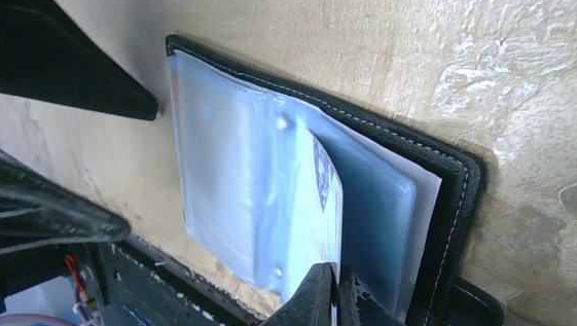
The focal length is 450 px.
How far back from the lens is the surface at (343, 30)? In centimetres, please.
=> Approx. 14.0 cm.
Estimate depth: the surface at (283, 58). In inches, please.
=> Approx. 6.5 in.
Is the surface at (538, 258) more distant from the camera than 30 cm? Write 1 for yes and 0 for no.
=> 0
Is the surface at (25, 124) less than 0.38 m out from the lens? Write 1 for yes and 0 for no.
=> 0
